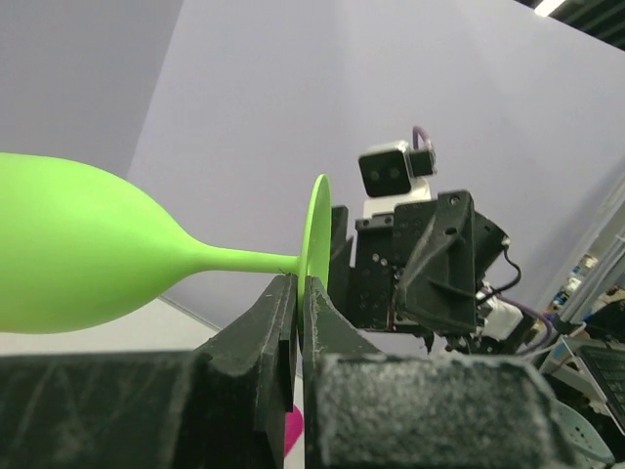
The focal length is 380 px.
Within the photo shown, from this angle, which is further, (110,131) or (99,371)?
(110,131)

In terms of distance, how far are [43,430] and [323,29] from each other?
0.904m

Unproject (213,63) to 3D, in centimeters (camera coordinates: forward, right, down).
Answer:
(85.8, -23.4, -39.6)

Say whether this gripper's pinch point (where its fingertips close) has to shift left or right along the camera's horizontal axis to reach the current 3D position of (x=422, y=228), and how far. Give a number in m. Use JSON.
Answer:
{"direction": "right", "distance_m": 0.084}

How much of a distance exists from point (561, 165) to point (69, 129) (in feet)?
3.250

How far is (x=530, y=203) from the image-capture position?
0.817 meters

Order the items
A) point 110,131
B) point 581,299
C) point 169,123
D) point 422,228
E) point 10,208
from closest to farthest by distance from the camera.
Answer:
point 10,208 → point 422,228 → point 581,299 → point 110,131 → point 169,123

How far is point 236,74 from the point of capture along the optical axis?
0.857m

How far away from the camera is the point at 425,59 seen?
31.09 inches

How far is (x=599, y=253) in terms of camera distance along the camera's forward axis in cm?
76.9

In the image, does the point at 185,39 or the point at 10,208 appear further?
the point at 185,39

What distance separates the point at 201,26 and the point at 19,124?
1.395ft

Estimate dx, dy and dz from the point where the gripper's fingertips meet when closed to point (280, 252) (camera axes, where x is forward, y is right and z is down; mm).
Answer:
(784, -83, 19)

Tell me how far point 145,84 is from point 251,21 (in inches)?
10.90

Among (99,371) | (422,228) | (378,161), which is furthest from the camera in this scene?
(378,161)

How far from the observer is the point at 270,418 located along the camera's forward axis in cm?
6.3

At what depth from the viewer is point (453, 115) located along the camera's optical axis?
2.637 feet

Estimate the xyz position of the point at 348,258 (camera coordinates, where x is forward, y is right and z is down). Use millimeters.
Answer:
(312, 25, 16)

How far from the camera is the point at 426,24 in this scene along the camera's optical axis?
30.53 inches

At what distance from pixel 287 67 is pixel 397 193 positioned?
62.1 cm

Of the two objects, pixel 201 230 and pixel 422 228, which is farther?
pixel 201 230

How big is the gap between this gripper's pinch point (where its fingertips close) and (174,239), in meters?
0.058

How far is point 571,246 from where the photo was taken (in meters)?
0.824

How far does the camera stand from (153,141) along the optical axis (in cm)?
92.9

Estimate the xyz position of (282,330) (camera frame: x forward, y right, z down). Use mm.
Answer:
(90, -8, 22)

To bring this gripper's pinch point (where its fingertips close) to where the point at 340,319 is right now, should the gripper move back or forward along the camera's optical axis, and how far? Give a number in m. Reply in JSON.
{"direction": "back", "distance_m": 0.053}

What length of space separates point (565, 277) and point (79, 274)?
36.61 inches
